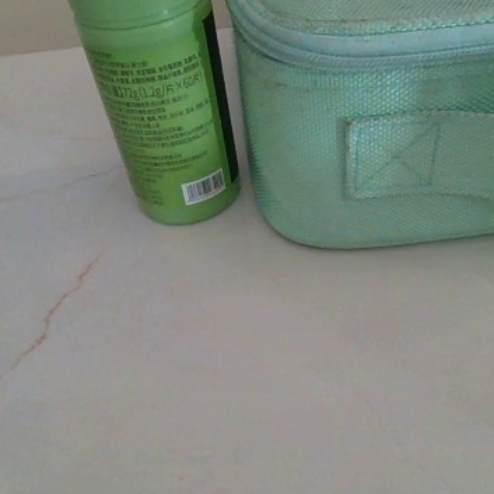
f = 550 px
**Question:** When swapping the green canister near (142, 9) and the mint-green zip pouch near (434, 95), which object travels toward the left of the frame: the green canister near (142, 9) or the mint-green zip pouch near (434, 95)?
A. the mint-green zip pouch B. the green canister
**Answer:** A

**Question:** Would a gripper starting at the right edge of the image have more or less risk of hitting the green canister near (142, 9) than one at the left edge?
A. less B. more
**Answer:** A

